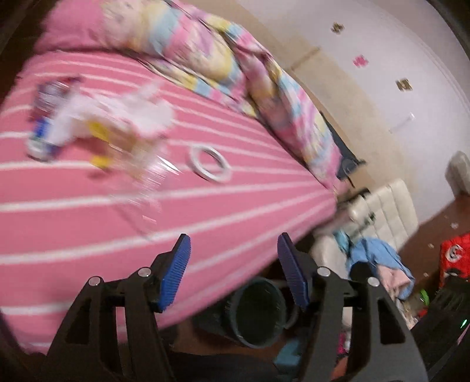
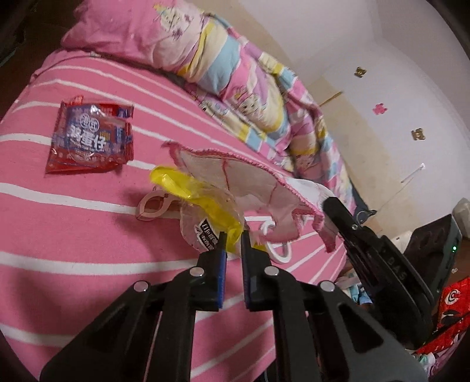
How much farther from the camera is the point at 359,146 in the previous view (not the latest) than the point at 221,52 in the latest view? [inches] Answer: 37.8
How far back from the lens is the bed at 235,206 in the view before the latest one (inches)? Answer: 15.2
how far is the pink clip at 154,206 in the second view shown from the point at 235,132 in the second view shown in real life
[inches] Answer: 14.8
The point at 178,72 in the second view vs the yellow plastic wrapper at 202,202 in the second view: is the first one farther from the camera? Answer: Yes.
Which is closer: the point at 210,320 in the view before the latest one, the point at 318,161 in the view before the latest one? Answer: point at 210,320 in the view before the latest one
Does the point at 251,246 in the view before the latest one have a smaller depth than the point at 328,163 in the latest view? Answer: Yes.
